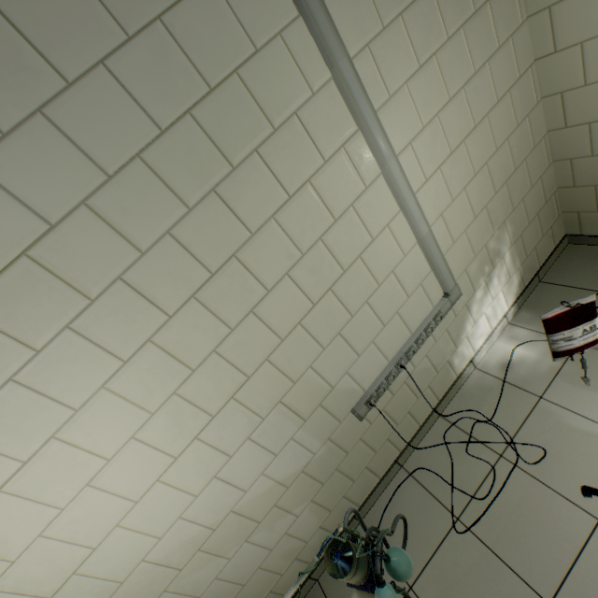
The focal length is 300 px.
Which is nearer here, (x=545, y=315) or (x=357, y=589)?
(x=545, y=315)

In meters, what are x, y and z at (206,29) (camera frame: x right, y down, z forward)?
(-0.33, -0.98, 1.08)

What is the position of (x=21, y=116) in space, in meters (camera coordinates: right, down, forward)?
(-0.85, -0.56, 0.91)

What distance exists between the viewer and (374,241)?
1.68 m

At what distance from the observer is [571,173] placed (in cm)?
229

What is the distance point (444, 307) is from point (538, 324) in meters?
1.01

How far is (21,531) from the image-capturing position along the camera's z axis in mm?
1189

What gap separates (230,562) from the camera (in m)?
1.75

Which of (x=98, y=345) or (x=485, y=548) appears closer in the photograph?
(x=98, y=345)

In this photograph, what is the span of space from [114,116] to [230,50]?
499mm

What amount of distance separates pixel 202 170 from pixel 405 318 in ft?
4.83

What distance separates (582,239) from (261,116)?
117 inches

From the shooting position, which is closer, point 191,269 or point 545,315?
point 545,315

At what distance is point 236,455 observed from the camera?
62.7 inches

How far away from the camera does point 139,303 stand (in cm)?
119

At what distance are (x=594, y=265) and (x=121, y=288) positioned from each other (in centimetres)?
339

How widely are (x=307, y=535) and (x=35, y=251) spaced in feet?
7.37

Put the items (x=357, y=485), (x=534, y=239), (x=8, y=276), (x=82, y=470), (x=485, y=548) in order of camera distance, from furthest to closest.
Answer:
(x=534, y=239) → (x=357, y=485) → (x=485, y=548) → (x=82, y=470) → (x=8, y=276)

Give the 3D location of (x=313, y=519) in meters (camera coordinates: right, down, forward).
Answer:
(0.10, 1.49, 2.01)

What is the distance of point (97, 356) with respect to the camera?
1.17m

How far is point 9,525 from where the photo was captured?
45.9 inches

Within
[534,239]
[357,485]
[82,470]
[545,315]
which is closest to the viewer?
[545,315]

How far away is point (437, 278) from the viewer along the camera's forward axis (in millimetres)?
2002
